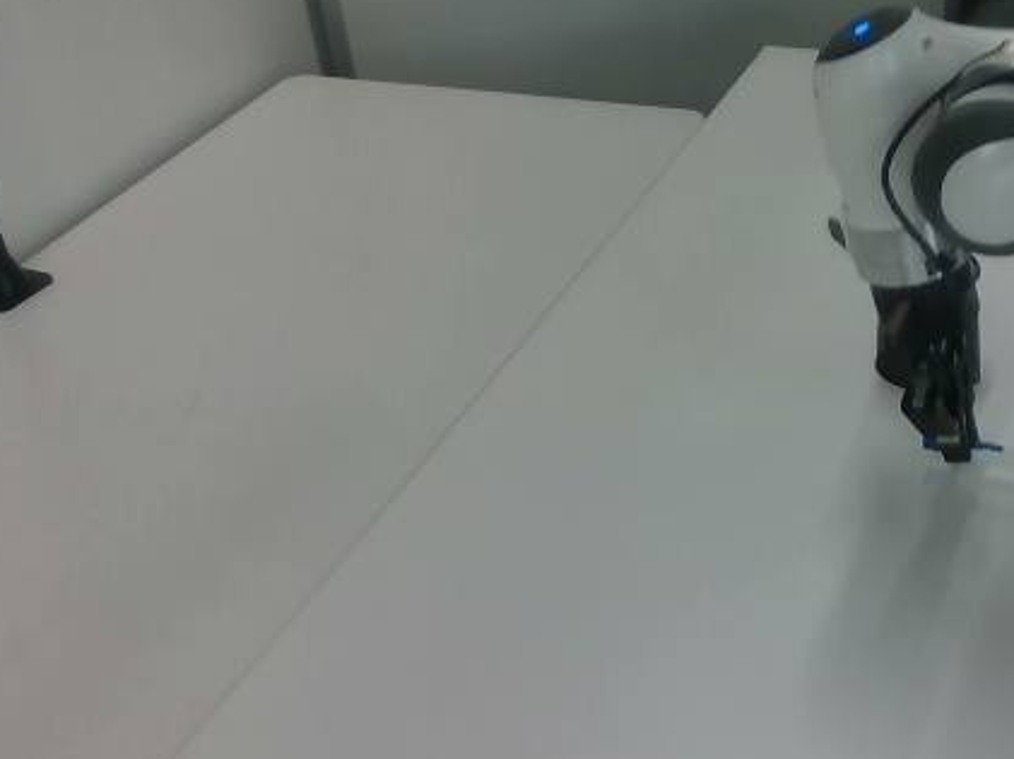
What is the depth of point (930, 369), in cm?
107.7
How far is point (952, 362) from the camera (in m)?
1.09
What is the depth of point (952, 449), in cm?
114.2
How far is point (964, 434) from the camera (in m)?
1.14
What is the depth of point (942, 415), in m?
1.09
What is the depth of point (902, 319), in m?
1.06
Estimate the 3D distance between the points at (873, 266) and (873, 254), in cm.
1.1
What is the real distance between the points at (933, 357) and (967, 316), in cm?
3.8
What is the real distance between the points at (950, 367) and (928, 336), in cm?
4.3
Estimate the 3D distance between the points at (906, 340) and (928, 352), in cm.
1.8
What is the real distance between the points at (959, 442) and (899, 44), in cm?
32.9
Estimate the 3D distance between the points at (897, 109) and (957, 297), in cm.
15.6
